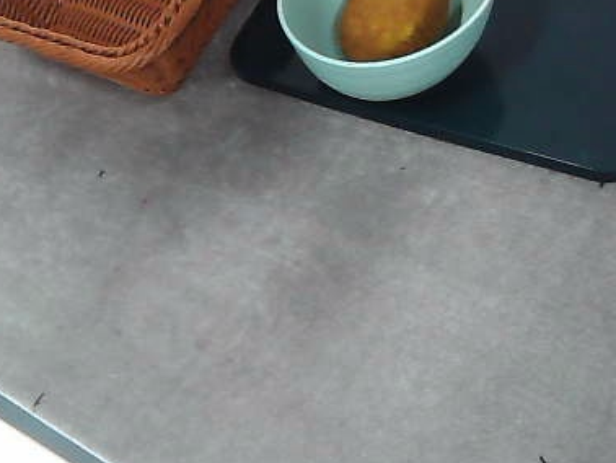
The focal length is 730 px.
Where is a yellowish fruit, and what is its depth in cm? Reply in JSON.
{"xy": [393, 8], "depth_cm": 40.5}
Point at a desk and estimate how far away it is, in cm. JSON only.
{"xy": [255, 323], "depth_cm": 40.5}
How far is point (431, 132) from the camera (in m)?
0.421
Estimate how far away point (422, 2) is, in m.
0.404
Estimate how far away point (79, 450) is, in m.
0.410
